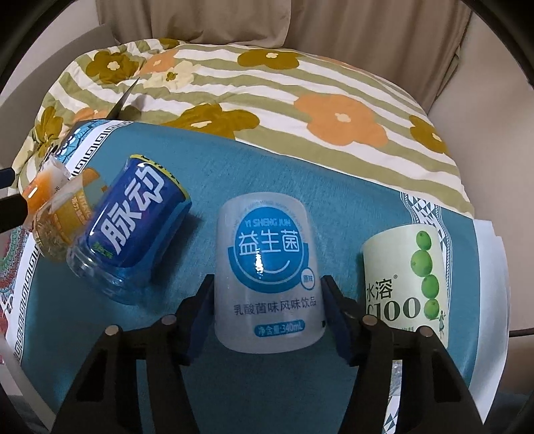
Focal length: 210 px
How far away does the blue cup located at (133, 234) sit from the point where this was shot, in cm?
9.9

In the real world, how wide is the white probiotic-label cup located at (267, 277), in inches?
2.0

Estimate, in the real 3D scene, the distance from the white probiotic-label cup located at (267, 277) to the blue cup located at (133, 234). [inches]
3.1

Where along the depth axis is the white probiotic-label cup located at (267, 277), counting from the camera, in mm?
86

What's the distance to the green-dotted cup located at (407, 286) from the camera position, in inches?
3.7

